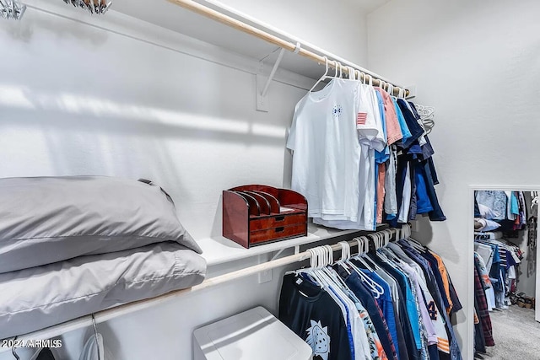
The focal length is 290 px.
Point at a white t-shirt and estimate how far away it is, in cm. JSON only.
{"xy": [365, 163], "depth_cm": 132.9}
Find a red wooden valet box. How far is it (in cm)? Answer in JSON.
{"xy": [262, 214], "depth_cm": 118.6}
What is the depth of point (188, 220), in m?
1.269
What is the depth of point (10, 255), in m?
0.695
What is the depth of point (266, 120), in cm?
151.4
